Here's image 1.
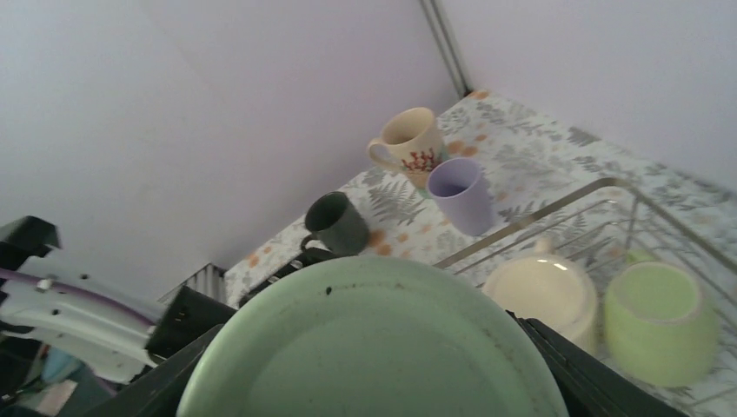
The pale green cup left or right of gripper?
Right
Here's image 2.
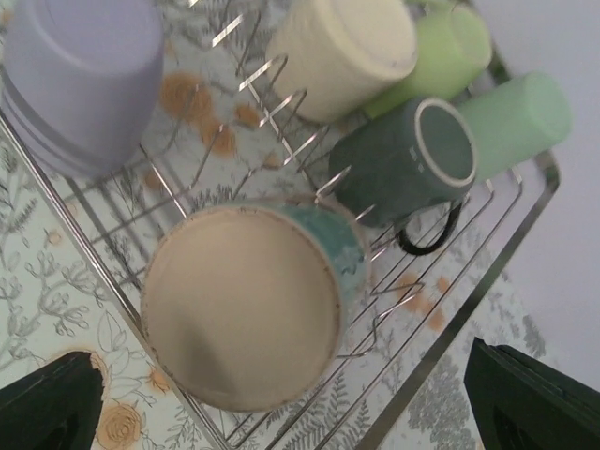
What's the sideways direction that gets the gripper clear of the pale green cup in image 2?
Left
